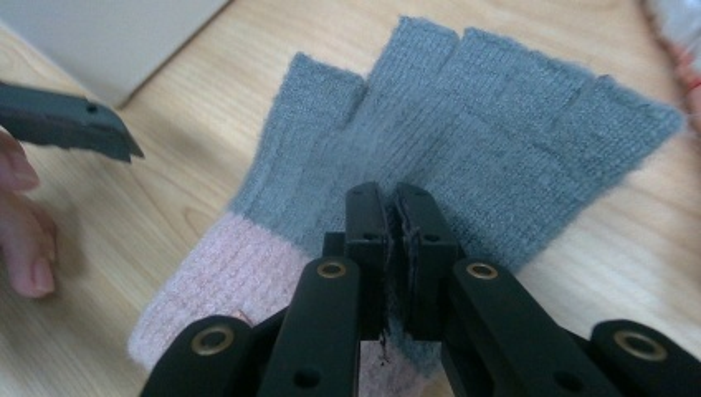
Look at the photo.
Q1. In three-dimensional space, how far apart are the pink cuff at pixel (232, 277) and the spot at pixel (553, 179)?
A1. 89 mm

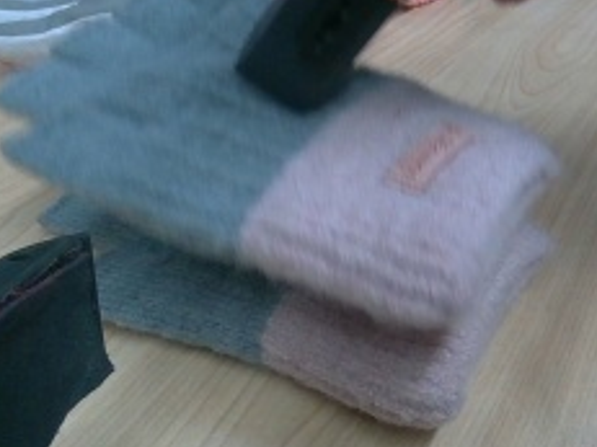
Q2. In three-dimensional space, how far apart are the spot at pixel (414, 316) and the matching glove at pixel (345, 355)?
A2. 28 mm

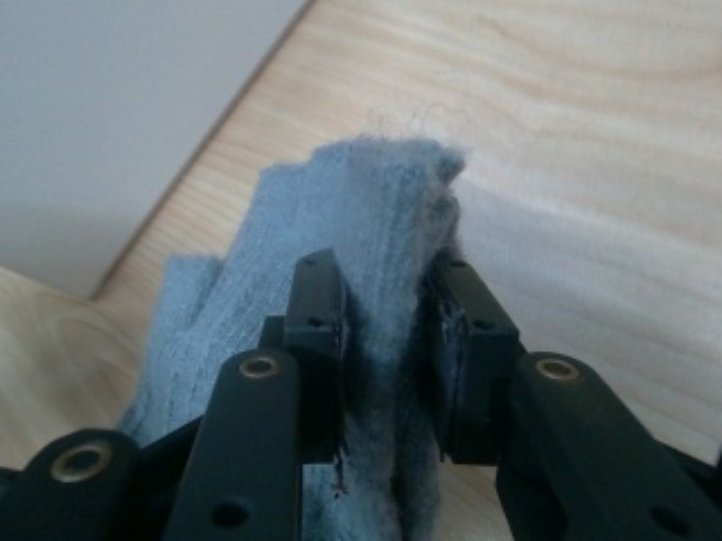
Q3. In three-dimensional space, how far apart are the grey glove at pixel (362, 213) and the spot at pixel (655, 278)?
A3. 106 mm

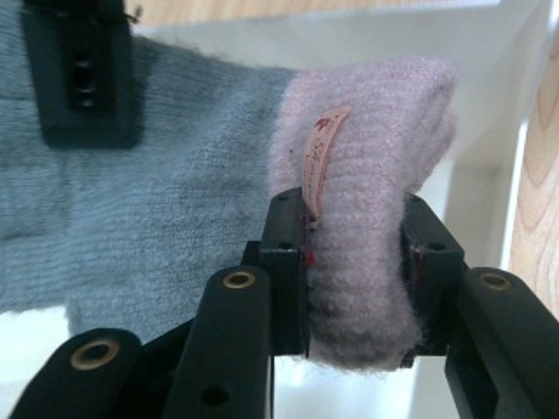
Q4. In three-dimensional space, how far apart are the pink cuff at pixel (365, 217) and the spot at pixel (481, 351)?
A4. 37 mm

